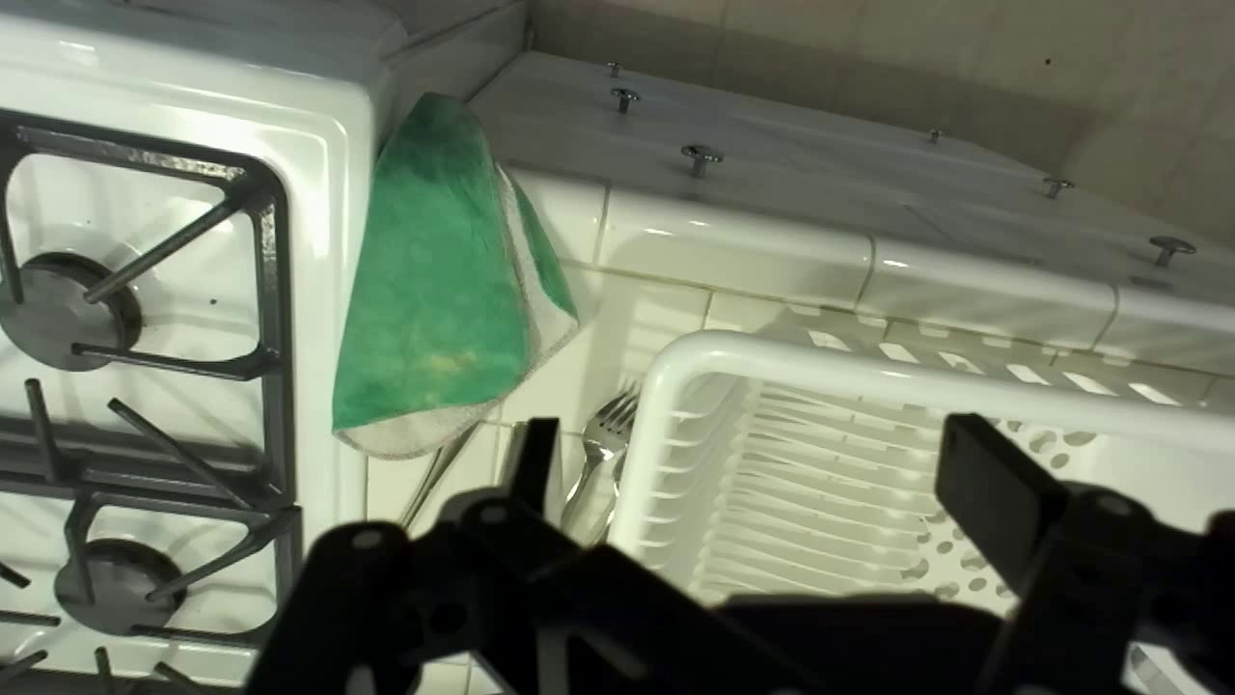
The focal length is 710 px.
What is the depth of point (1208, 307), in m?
0.433
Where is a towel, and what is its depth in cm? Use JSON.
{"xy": [460, 307], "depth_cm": 39.4}
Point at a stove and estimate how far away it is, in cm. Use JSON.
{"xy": [190, 143], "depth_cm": 36.6}
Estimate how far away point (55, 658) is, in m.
0.541
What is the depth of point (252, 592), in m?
0.519
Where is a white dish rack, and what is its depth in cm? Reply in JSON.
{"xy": [778, 503], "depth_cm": 47.7}
